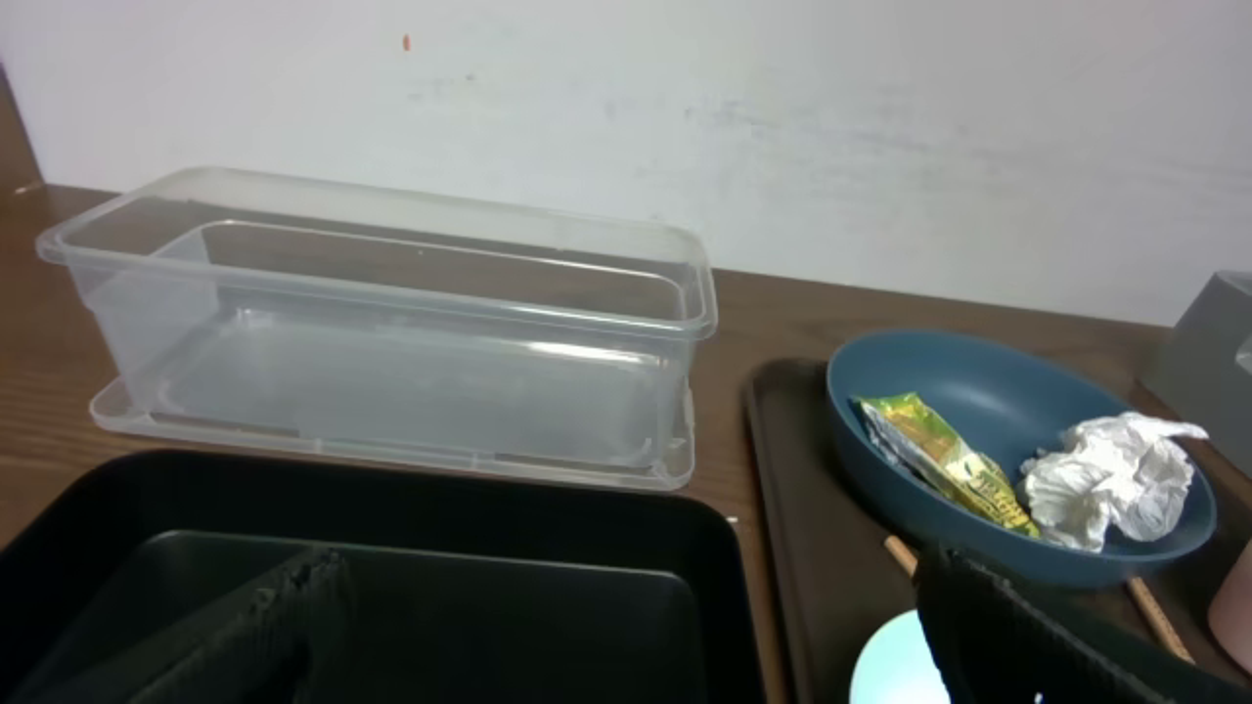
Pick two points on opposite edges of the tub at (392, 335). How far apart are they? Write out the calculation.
True span ≈ 30.1 cm
Edges: (78, 290), (692, 358)
Span in the image = √((692 - 78)² + (358 - 290)²) = 618 px
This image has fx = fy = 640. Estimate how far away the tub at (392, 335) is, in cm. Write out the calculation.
Depth = focal length × true span / span in the image = 640 × 30.1 / 618 = 31.2 cm
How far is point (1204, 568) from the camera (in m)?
0.35
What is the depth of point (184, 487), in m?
0.28
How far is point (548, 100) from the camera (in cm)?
54.4
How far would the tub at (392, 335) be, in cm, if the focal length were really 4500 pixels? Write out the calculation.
Depth = focal length × true span / span in the image = 4500 × 30.1 / 618 = 219.2 cm
